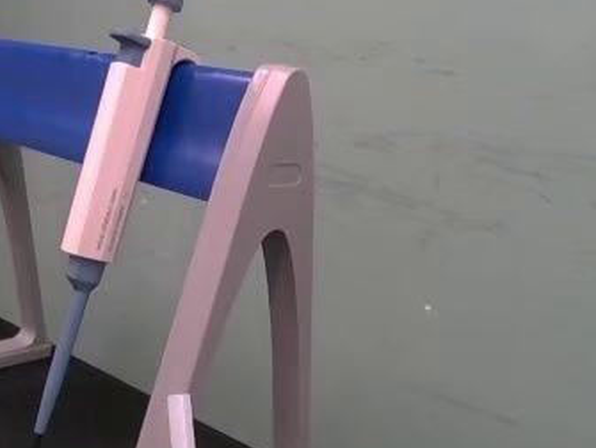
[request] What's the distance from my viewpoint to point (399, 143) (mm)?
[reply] around 727 mm
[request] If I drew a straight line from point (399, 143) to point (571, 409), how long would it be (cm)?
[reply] around 29.9 cm
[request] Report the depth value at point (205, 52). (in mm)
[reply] around 844 mm
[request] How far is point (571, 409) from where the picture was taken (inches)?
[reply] around 26.1 in
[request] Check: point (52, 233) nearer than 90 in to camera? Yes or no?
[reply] yes
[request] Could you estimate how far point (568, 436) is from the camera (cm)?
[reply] around 66.7 cm
